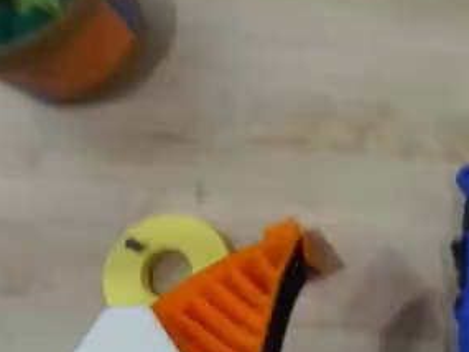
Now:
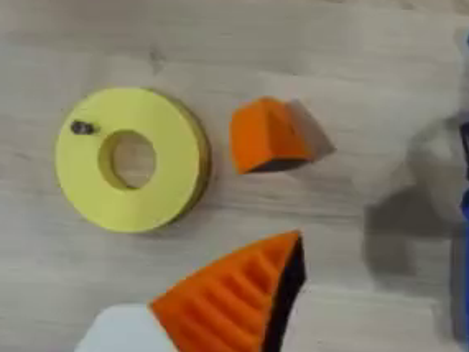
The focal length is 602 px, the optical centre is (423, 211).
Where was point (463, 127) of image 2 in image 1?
[453, 244]
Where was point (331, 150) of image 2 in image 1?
[344, 267]
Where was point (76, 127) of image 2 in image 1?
[128, 244]
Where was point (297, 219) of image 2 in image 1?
[311, 328]
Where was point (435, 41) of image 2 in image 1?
[430, 182]
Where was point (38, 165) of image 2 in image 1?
[86, 281]
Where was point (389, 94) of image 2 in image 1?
[392, 223]
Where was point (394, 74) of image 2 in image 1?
[396, 208]
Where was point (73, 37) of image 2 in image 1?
[135, 178]
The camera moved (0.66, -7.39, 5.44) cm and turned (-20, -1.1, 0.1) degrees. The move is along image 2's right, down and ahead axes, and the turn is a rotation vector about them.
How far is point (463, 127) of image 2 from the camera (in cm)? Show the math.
Match in image 1: (453, 244)
Lens distortion: small
Without the rotation = (453, 244) rotated by (20, 1.1, -0.1) degrees = (466, 28)
Shift in y = 28 − 127 = -99 px
Pixels from centre = 28 − 211 = -183 px
Depth = (focal length × move down − pixels from centre × move ahead) ÷ shift = (602 × (-7.39) − (-183) × 5.44) ÷ (-99) = (-4448.78 − (-995.52)) ÷ (-99) = -3453.26 ÷ (-99) = 34.9 cm
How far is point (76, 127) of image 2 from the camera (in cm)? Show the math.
Match in image 1: (128, 244)
Lens distortion: small
Without the rotation = (128, 244) rotated by (20, 1.1, -0.1) degrees = (130, 30)
Shift in y = 30 − 127 = -97 px
Pixels from centre = 30 − 211 = -181 px
Depth = (focal length × move down − pixels from centre × move ahead) ÷ shift = (602 × (-7.39) − (-181) × 5.44) ÷ (-97) = (-4448.78 − (-984.64)) ÷ (-97) = -3464.14 ÷ (-97) = 35.7 cm
